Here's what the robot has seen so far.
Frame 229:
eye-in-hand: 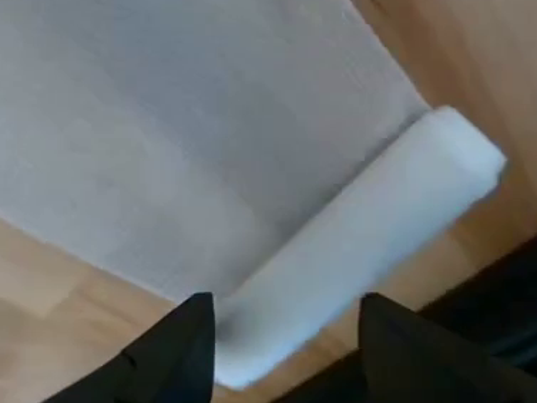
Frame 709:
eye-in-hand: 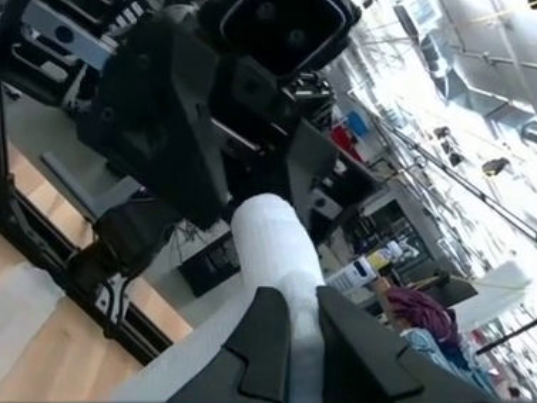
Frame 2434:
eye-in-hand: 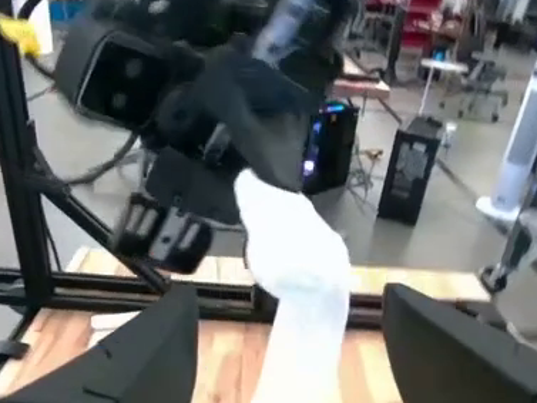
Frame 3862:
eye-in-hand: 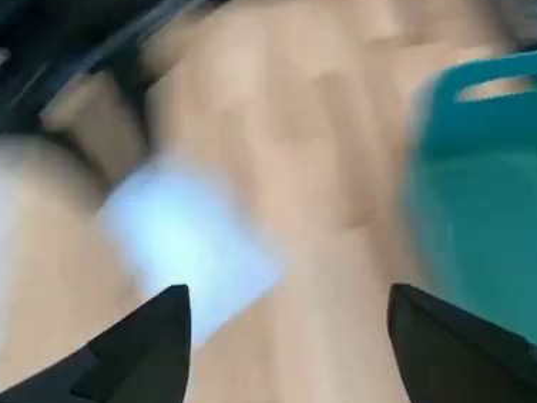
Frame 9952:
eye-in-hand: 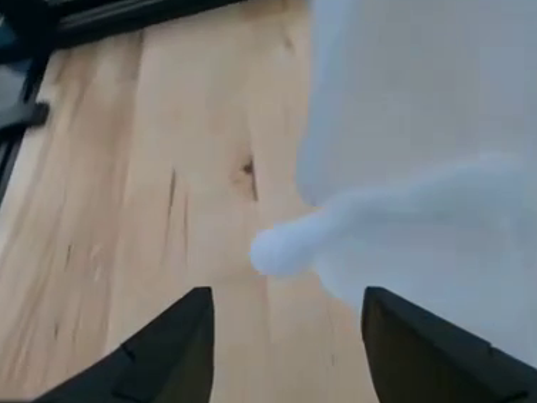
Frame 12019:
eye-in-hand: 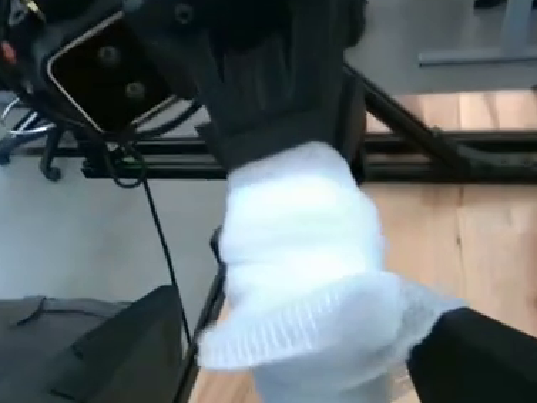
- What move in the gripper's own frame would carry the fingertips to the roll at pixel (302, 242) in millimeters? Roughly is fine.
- Right: 0mm / up: 20mm / back: 6mm
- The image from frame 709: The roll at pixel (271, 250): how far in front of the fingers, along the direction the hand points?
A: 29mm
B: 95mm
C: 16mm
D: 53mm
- C
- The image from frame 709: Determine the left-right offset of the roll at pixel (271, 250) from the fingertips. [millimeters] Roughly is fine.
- Left: 5mm
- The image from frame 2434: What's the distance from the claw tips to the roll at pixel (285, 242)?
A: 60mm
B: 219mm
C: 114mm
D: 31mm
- A
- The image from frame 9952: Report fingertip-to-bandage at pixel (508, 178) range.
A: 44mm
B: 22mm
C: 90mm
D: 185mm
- D
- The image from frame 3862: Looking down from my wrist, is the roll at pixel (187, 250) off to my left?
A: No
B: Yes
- B
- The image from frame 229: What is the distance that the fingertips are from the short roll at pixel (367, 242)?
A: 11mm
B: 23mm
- B
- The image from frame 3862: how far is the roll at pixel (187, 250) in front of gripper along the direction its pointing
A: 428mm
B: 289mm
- B
